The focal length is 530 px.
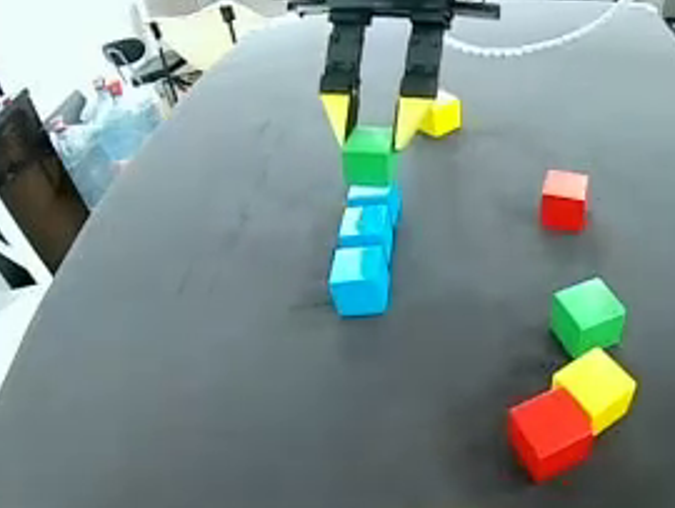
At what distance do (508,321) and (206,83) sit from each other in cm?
61.8

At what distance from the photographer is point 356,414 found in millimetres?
280

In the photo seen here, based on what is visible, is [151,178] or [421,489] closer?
[421,489]

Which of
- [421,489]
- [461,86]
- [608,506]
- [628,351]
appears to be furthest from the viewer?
[461,86]

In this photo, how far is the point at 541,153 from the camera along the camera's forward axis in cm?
42.2

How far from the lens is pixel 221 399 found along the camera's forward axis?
31.4 cm

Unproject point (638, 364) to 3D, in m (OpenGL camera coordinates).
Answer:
(0.167, -0.057, -0.254)

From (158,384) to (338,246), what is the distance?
152 mm

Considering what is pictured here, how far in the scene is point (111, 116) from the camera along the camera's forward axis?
2019 millimetres

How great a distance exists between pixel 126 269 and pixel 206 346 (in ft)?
0.495

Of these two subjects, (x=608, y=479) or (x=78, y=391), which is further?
(x=78, y=391)

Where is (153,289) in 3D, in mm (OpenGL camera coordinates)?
(-151, -20, -414)

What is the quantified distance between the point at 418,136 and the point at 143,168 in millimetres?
318

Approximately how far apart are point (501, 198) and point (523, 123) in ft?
0.399

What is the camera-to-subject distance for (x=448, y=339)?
0.301 m

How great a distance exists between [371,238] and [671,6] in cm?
296.8

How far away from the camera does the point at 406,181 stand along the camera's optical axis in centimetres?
42.9

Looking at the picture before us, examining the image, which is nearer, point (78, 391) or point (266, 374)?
point (266, 374)

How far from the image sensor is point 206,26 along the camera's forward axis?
1.902 m

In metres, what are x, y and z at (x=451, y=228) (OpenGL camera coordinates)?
(0.080, 0.018, -0.373)

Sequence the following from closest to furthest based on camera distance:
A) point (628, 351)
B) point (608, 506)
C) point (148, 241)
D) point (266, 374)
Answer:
point (608, 506), point (628, 351), point (266, 374), point (148, 241)

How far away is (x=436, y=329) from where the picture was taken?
30.9 centimetres

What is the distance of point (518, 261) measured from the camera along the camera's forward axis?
33.4 cm
